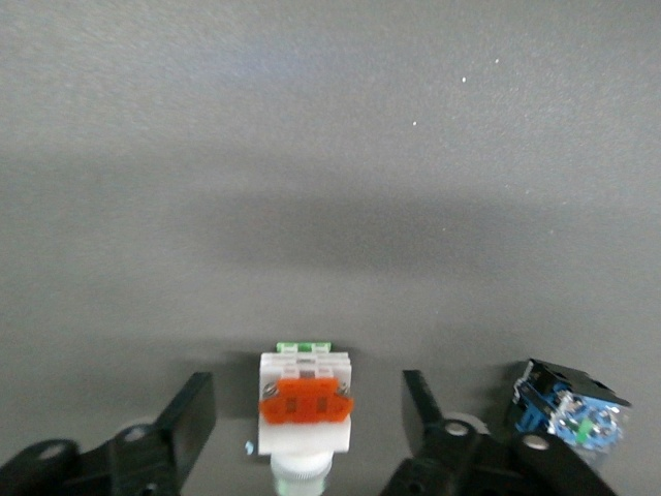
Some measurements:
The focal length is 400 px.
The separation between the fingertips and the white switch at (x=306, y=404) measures 0.5 in.
